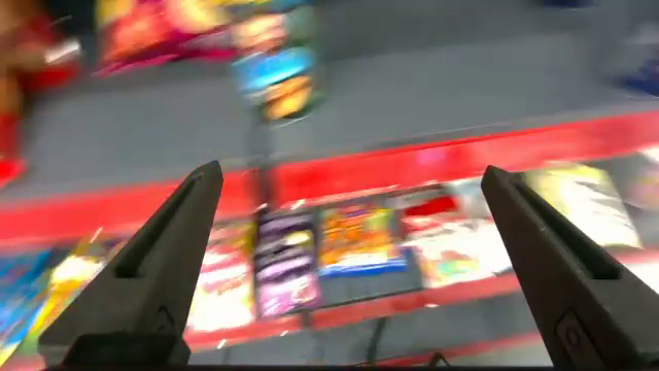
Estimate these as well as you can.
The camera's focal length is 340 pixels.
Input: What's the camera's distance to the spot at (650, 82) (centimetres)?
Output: 30.7
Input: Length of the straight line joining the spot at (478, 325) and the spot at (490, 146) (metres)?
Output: 0.831
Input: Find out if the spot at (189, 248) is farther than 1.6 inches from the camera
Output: Yes.
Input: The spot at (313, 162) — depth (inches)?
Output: 11.3
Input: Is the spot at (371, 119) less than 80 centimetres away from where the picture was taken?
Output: Yes.
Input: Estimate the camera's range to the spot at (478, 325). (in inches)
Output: 37.6
